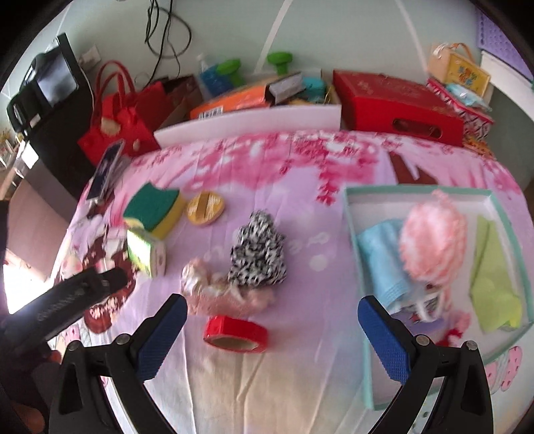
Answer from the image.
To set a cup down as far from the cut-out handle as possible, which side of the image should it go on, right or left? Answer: left
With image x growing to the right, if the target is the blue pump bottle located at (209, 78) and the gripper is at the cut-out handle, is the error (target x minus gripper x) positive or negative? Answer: negative
